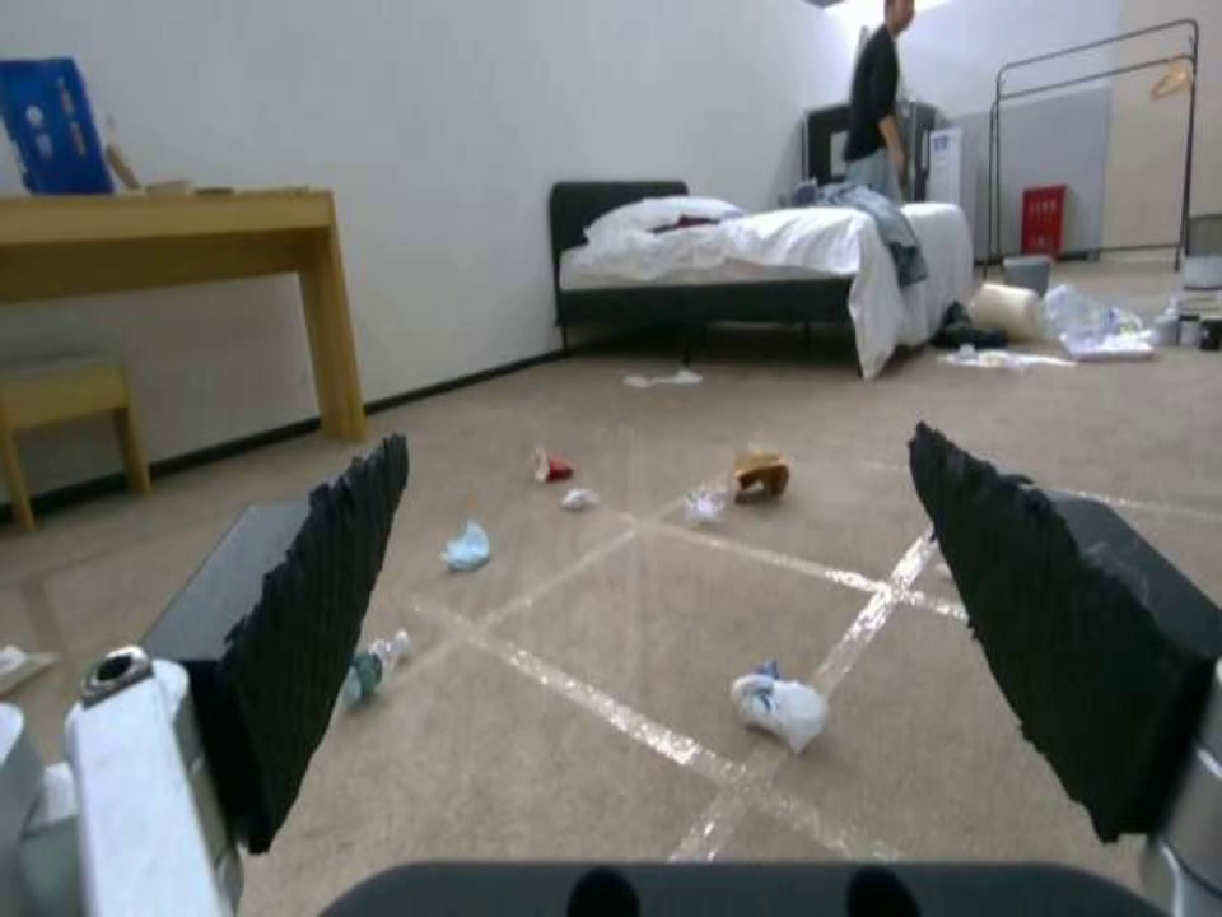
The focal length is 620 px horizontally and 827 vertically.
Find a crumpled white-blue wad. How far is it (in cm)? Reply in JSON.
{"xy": [778, 706], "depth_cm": 86.0}
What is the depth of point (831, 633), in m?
1.078
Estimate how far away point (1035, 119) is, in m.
5.589
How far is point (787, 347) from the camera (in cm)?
352.5
